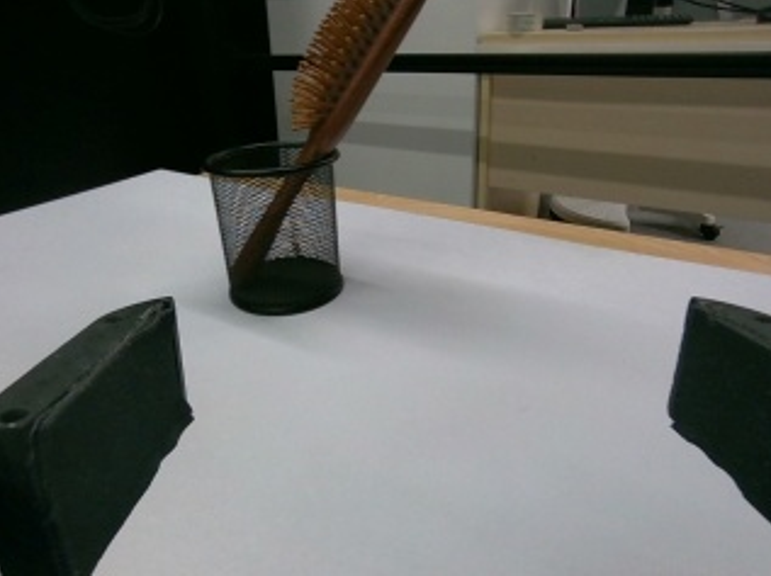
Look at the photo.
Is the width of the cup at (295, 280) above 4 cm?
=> yes
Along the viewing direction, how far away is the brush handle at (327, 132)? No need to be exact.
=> Approximately 31 cm.
